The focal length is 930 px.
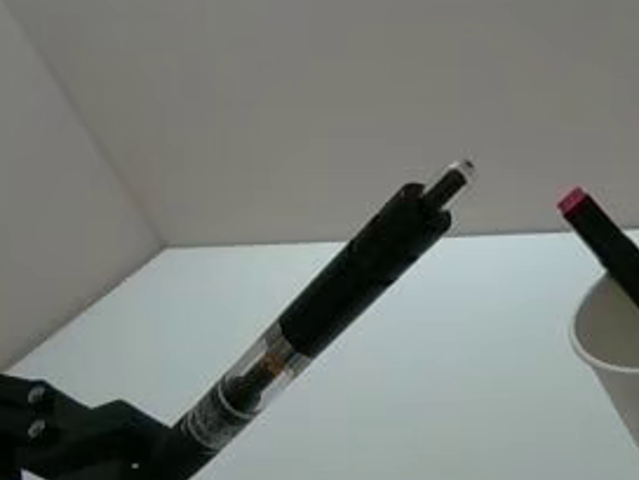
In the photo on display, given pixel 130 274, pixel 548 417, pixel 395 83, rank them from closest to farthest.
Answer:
pixel 548 417, pixel 395 83, pixel 130 274

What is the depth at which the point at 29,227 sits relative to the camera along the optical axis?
0.96m

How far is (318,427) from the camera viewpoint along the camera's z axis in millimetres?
610

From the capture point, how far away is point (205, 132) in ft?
2.97

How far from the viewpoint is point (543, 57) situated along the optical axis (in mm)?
586

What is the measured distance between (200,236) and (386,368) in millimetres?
432

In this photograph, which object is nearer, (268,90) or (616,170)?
(616,170)

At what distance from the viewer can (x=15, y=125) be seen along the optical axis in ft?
3.10

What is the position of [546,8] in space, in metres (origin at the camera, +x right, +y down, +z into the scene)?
(0.141, -0.144, 0.562)

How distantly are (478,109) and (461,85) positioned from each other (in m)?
0.02

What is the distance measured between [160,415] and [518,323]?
0.29m

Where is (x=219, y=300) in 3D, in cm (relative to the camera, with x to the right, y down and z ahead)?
(-8.8, 5.5, 86.5)

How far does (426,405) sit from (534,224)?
0.19m

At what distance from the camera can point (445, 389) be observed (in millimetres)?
569

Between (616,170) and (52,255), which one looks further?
(52,255)

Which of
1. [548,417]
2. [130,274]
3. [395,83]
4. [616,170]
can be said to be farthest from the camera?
[130,274]

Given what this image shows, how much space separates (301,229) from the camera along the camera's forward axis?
893 mm

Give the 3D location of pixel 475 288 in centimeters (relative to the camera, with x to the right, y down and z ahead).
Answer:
(11.2, 3.4, 65.2)

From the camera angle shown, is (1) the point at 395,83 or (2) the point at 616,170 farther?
(1) the point at 395,83

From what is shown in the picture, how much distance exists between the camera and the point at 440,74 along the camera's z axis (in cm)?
65.7

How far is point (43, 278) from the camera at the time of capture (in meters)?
0.97

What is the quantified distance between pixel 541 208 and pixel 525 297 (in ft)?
0.30

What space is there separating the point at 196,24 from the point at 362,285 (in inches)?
25.88
